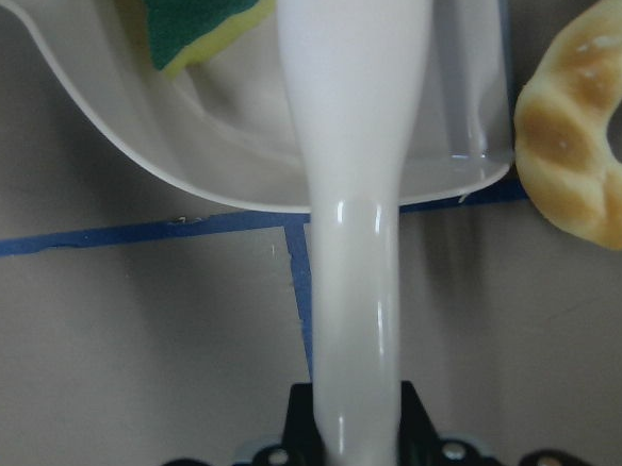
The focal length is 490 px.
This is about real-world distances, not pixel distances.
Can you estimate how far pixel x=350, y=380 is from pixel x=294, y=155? approx 4.9 in
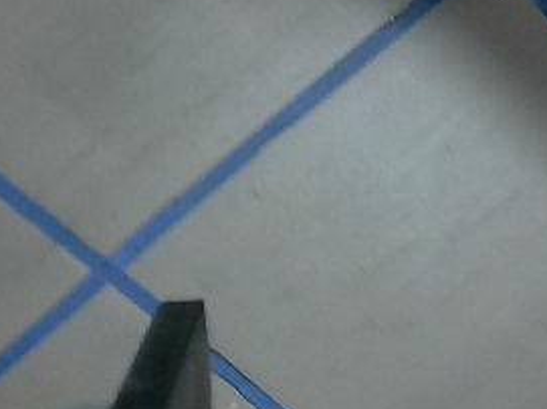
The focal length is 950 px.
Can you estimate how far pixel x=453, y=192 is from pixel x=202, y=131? approx 4.7 in
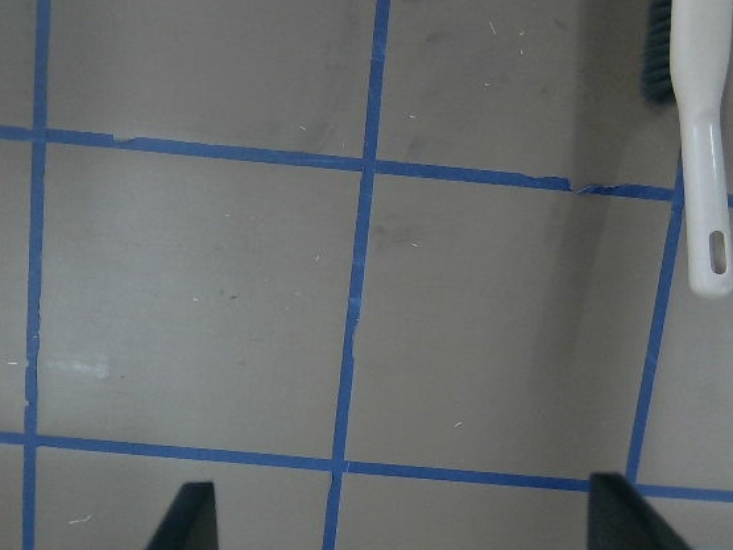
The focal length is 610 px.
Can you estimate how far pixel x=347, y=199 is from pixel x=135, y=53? approx 7.3 in
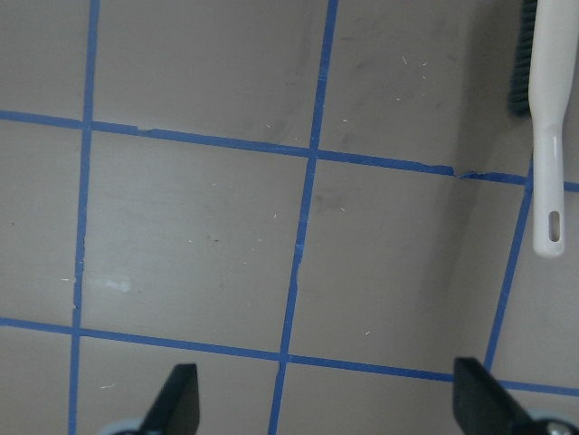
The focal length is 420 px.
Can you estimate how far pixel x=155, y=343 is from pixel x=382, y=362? approx 10.5 in
